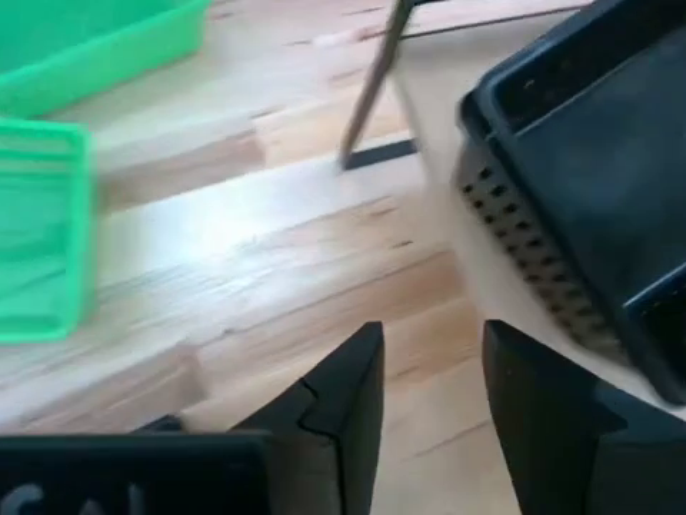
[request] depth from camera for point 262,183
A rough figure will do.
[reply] Close to 33 centimeters.
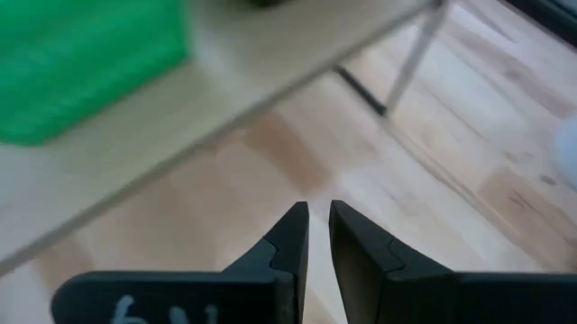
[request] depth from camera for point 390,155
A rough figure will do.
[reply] Close to 30 centimeters.
